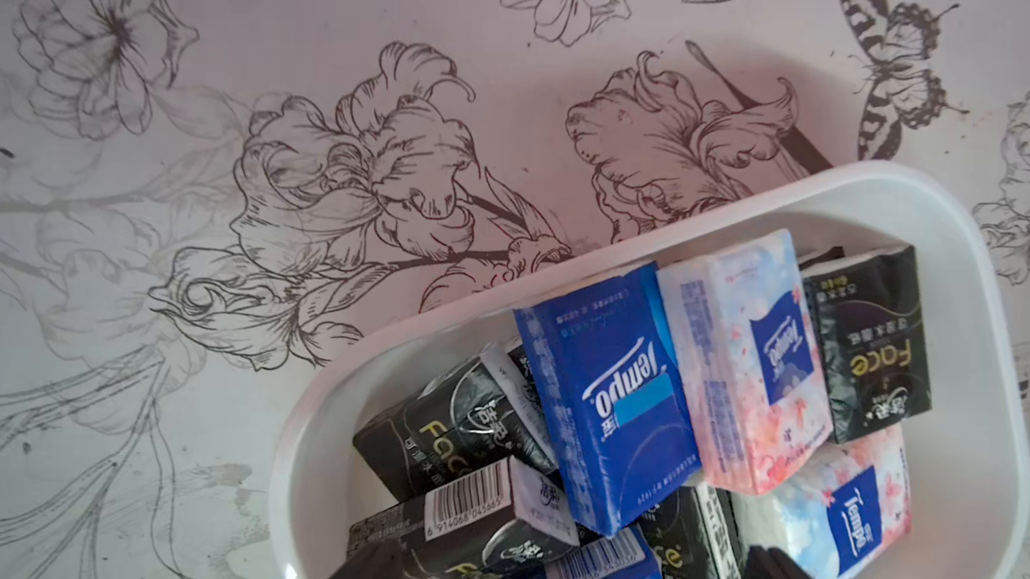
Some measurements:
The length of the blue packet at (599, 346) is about 6.9 centimeters.
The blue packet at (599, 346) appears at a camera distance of 14.1 centimeters.
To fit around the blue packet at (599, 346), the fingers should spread 4.7 centimeters.
